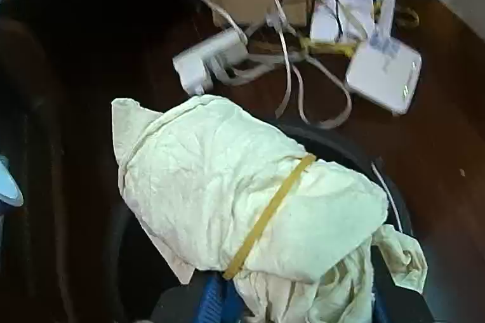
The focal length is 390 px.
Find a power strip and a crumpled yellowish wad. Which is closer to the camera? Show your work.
Power strip: at (209, 58), depth ~ 66.2 cm
Crumpled yellowish wad: at (247, 207), depth ~ 9.5 cm
Compare the depths: 9.5 < 66.2
Closer: crumpled yellowish wad
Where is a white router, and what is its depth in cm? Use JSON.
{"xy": [383, 74], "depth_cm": 63.2}
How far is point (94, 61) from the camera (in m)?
0.759
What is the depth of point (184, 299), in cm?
8.8
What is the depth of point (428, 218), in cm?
53.7
